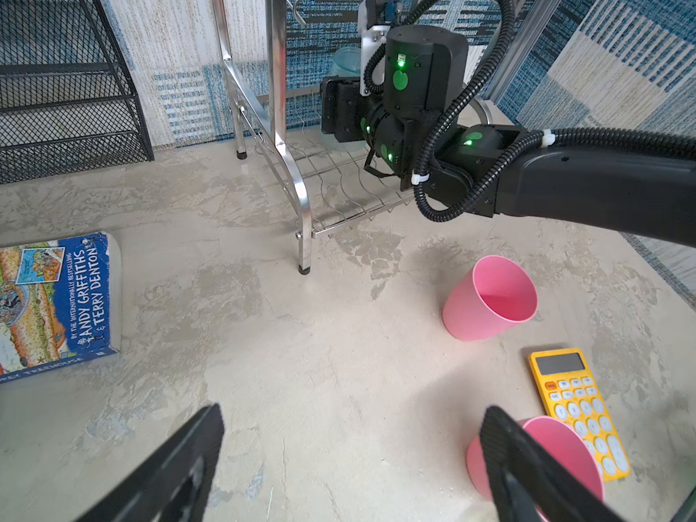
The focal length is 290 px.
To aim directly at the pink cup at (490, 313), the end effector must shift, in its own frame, down.
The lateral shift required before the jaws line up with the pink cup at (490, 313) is 0.156 m to the right.
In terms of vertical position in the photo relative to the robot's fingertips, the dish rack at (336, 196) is further up.
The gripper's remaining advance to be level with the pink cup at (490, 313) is 0.194 m.
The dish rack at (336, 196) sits 0.423 m from the gripper's fingertips.
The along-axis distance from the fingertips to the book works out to 0.199 m.
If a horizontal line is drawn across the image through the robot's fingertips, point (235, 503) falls below it.
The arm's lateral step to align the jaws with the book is 0.327 m to the left.
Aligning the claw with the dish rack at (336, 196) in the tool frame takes 0.017 m to the left and 0.051 m down.
